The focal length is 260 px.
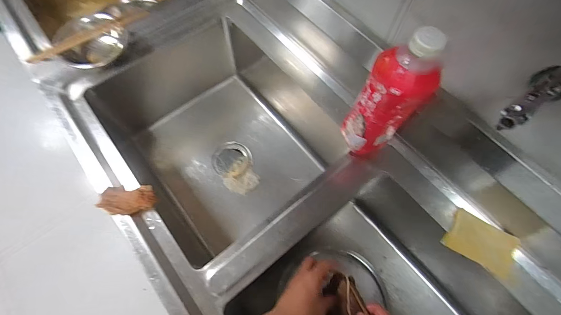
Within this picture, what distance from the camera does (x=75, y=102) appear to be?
0.58 m

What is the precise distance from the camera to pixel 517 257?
0.46m

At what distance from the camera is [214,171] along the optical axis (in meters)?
0.78

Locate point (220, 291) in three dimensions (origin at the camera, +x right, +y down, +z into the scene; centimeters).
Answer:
(-10.1, 22.7, 44.8)

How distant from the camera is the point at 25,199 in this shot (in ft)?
4.38

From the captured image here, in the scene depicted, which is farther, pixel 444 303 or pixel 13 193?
pixel 13 193

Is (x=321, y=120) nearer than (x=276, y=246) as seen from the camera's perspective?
No

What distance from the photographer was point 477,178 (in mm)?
469

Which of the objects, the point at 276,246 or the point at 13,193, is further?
the point at 13,193

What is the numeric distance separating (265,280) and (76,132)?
529 millimetres

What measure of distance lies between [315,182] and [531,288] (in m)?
0.41

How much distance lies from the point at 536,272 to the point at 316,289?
38.1cm

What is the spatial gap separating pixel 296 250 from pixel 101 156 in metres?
0.48

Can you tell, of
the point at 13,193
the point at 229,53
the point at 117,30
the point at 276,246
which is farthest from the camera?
the point at 13,193

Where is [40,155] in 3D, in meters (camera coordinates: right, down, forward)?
(-1.285, -0.009, 1.415)

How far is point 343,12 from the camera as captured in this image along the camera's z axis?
1.764 feet

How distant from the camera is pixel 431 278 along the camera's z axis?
0.65m

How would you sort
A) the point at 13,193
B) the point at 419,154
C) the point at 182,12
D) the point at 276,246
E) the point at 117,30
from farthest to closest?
the point at 13,193
the point at 182,12
the point at 117,30
the point at 419,154
the point at 276,246

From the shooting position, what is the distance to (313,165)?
76.0cm

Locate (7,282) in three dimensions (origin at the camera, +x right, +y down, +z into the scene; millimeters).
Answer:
(-1187, 542, 1147)

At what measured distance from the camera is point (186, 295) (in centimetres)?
44.5

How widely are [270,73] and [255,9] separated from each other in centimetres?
17.6

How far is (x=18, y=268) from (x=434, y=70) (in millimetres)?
1709
